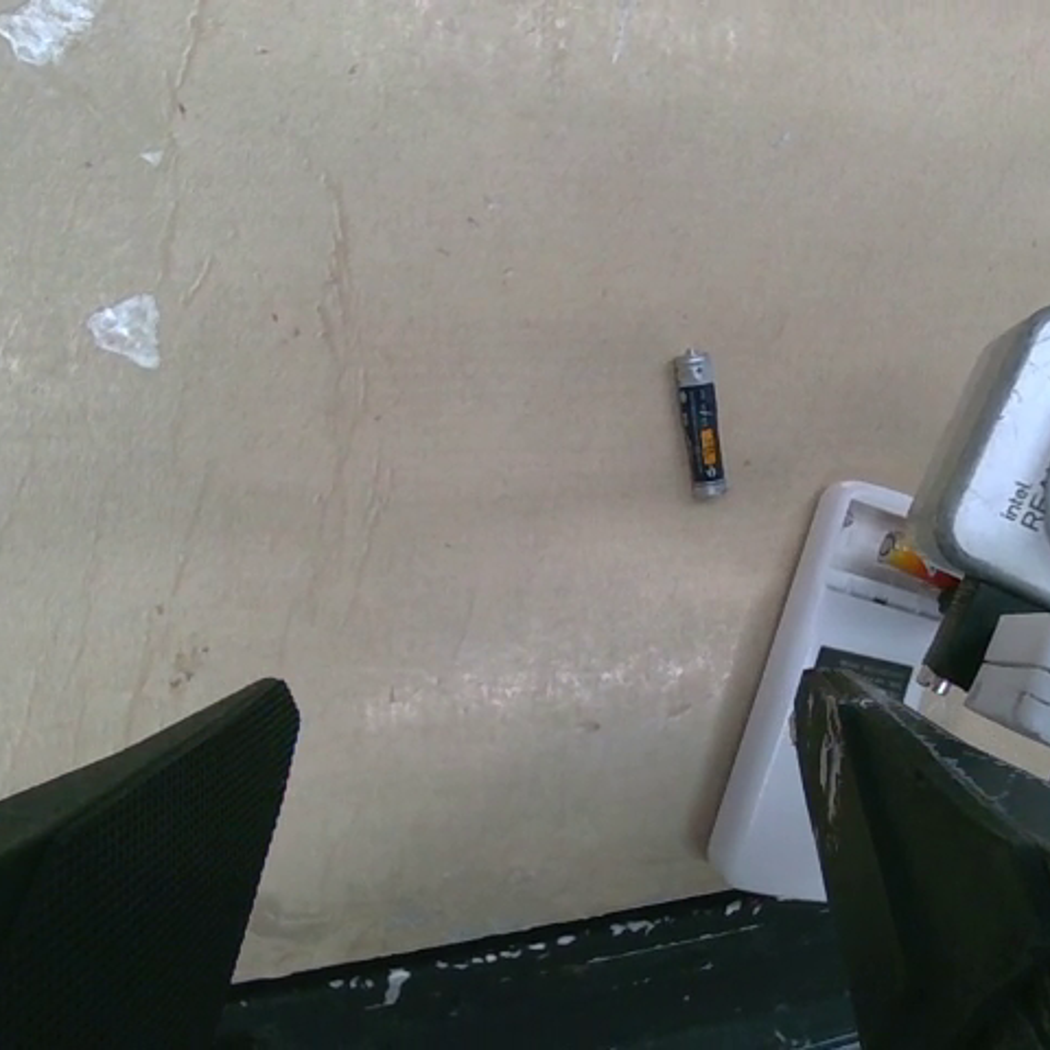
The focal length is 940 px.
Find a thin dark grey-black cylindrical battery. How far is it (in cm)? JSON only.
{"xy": [692, 366], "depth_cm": 27.0}
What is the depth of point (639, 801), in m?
0.295
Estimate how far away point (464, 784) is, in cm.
27.5
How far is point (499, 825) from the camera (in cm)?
28.1
